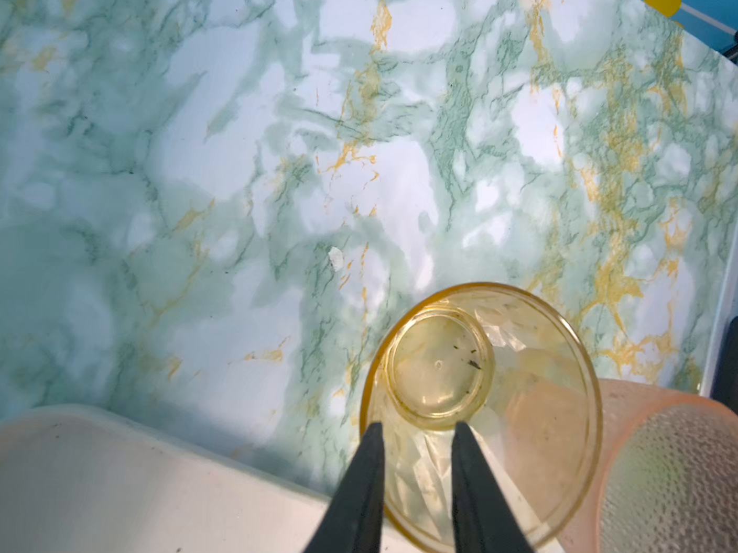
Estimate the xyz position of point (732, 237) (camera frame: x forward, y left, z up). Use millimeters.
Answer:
(199, -237, 23)

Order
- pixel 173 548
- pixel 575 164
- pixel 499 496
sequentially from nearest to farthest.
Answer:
pixel 499 496 < pixel 173 548 < pixel 575 164

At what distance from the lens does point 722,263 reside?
197 mm

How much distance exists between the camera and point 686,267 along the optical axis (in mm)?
195

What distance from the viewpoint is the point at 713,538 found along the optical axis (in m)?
0.13

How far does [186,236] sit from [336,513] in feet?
0.48

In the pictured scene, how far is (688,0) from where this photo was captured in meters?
0.23

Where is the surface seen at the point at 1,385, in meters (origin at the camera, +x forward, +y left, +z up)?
(0.170, 0.146, -0.039)

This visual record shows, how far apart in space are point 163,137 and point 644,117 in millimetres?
277

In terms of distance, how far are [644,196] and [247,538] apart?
26.8 centimetres

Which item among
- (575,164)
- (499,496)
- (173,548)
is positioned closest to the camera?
(499,496)

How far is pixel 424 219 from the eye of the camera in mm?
185

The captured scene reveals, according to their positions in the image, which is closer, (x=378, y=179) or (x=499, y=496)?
(x=499, y=496)

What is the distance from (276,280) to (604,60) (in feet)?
0.77

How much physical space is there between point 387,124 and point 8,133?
169 mm

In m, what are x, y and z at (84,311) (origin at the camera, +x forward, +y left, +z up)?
(0.173, 0.121, -0.012)

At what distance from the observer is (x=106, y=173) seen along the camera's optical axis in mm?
176

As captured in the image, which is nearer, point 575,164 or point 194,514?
point 194,514

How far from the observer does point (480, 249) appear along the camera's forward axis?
0.19 m

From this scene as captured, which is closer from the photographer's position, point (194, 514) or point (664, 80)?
point (194, 514)

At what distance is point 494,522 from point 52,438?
175 millimetres

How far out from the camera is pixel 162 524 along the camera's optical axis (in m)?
0.17

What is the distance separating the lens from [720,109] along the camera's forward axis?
0.665 feet
